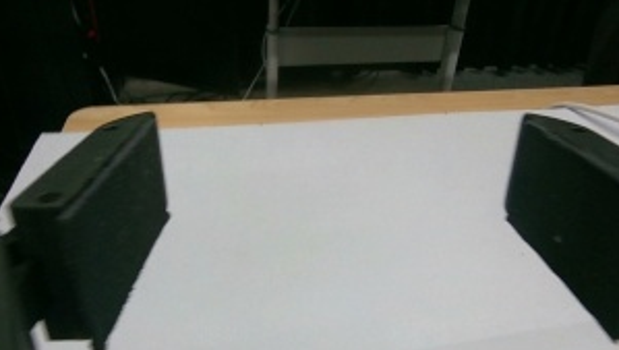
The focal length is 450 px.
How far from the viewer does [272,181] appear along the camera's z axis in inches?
14.58

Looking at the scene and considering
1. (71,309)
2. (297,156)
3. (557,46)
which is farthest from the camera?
(557,46)

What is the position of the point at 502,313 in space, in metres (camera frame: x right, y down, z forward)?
(0.113, 0.081, 0.266)

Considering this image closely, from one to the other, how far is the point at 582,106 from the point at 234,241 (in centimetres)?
45.0

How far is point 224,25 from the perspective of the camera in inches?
75.59

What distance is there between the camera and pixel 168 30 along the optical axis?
1.956 metres

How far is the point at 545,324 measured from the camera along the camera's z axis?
0.261 m

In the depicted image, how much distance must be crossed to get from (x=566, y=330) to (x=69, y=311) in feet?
0.885

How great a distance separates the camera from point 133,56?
2050 millimetres

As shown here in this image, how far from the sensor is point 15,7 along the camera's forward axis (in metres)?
1.237

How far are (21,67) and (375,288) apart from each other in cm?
143.7

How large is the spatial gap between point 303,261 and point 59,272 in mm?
230

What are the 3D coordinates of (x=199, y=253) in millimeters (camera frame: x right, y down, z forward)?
(-72, 51, 295)

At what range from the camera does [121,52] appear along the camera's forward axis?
204.3cm

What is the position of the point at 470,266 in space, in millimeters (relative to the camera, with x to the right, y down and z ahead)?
(106, 60, 298)

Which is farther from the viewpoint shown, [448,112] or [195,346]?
[448,112]

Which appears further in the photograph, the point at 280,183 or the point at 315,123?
the point at 315,123

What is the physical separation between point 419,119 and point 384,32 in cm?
150.7

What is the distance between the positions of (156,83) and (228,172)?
1900mm

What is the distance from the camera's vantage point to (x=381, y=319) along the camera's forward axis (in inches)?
10.16

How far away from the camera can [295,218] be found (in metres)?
0.332

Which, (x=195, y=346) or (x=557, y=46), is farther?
(x=557, y=46)

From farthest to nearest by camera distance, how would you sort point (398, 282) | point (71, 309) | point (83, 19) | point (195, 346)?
point (83, 19)
point (398, 282)
point (195, 346)
point (71, 309)
